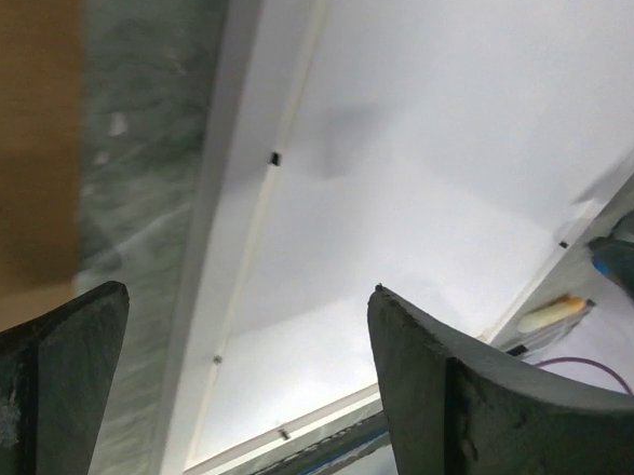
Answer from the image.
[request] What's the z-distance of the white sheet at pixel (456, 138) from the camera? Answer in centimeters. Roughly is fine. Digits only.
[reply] 22
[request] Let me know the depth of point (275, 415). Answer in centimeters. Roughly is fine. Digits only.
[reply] 32
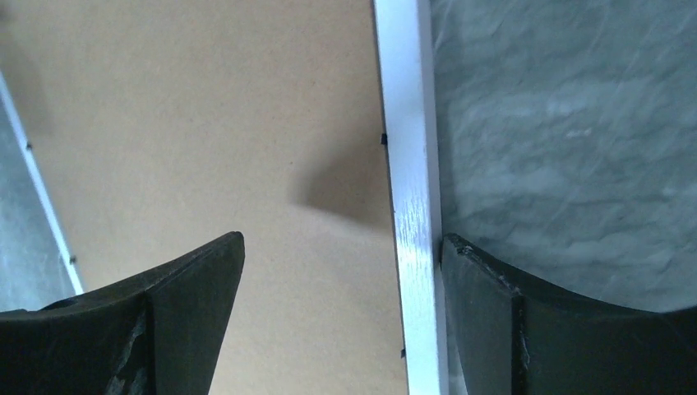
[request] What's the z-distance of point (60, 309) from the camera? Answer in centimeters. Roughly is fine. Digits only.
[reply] 7
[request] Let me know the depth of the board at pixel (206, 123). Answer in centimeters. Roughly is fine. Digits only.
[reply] 19
